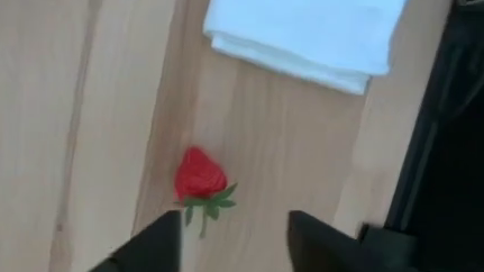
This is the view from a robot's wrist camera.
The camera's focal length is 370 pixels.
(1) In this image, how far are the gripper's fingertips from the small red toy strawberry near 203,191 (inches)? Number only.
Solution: 4
